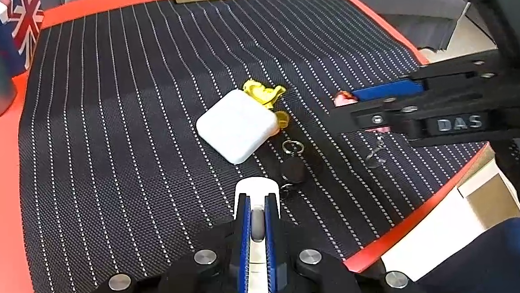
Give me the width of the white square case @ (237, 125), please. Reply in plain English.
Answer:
Width-wise, the white square case @ (237, 125) comes in at 0.058 m.
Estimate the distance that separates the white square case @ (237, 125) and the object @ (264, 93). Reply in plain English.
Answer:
Between the white square case @ (237, 125) and the object @ (264, 93), the distance is 0.044 m.
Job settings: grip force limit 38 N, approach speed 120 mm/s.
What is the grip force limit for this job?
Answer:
38 N
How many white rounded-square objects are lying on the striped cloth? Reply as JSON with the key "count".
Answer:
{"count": 1}
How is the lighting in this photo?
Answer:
Bright and fairly even
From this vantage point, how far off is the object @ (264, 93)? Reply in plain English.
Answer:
Relative to the camera, the object @ (264, 93) sits at a depth of 0.259 m.
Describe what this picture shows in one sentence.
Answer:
A gripper's black fingers reach over a dark striped cloth on a red-orange surface, where a white rounded square object, a crumpled yellow wrapper and a dark key fob with a ring lie together, while another black arm marked DAS comes in from the right.
